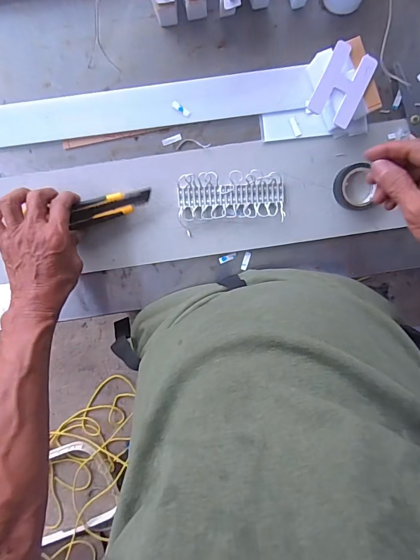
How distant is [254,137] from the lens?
1.523 ft

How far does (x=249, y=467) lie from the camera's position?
232mm

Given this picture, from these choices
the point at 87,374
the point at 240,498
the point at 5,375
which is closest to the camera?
the point at 240,498

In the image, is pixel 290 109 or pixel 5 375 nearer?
pixel 5 375

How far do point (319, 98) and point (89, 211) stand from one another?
0.311 meters

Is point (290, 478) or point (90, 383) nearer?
point (290, 478)

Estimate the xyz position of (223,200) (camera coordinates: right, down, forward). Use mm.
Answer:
(17, -103, 476)

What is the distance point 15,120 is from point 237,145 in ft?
0.921

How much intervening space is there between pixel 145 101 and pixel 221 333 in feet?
1.050

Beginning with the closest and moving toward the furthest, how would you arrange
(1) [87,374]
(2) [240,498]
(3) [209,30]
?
1. (2) [240,498]
2. (3) [209,30]
3. (1) [87,374]

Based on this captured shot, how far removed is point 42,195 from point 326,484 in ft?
1.308

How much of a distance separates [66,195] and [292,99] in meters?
0.301

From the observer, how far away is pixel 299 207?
1.593ft

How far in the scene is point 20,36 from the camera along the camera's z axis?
0.450 meters

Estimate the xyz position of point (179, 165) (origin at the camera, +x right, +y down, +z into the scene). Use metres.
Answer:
(-0.039, -0.148, 0.467)

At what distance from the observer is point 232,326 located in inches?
12.14

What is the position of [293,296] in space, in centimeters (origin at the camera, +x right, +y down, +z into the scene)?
(7.7, 1.4, 33.4)

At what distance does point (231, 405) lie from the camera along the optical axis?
0.890ft

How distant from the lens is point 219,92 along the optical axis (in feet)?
1.477

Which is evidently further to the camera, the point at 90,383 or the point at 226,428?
the point at 90,383

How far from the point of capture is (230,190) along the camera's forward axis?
0.471m

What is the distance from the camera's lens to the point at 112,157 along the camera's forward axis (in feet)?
1.556

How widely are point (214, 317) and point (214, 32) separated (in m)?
0.360
